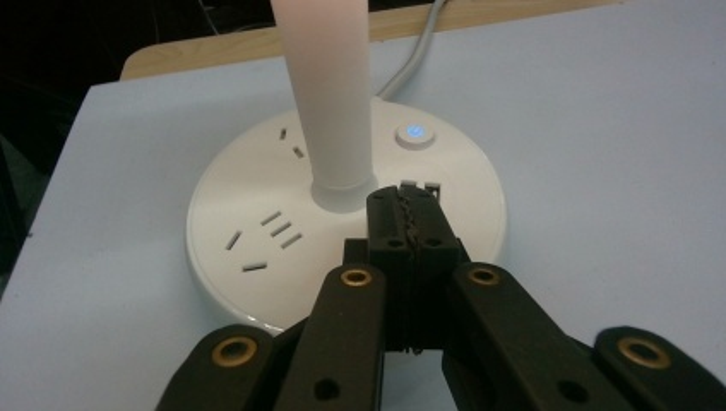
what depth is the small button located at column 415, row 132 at Approximately 15.3 cm
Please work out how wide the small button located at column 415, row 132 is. Approximately 1.5 cm
